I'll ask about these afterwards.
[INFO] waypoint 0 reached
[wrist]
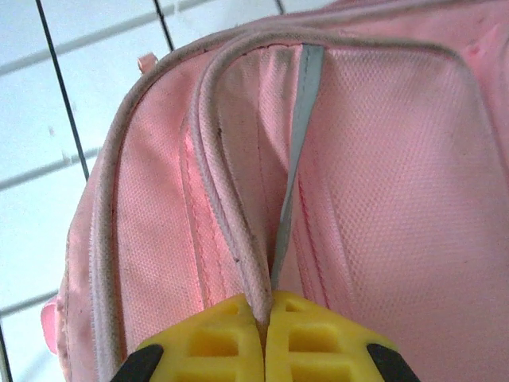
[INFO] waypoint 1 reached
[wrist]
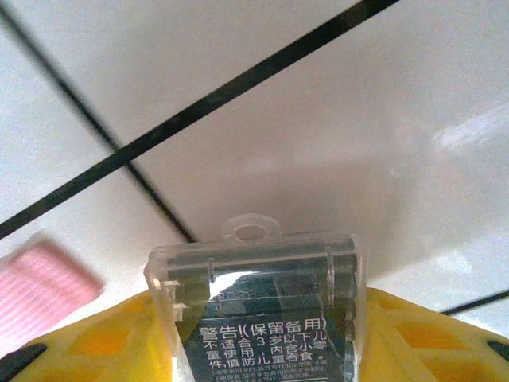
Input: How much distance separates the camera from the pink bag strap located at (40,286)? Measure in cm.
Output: 10.7
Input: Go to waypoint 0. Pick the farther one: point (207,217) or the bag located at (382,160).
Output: bag located at (382,160)
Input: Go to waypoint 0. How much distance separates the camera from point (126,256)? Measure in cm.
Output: 9.8
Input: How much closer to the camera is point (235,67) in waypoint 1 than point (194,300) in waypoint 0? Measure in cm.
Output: 2.8
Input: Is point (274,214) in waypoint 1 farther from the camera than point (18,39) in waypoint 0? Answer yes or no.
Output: No.
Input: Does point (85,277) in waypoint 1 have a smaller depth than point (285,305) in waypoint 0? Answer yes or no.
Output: No.
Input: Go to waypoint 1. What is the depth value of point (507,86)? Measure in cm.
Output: 7.2
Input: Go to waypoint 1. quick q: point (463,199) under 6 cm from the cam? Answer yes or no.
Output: No.
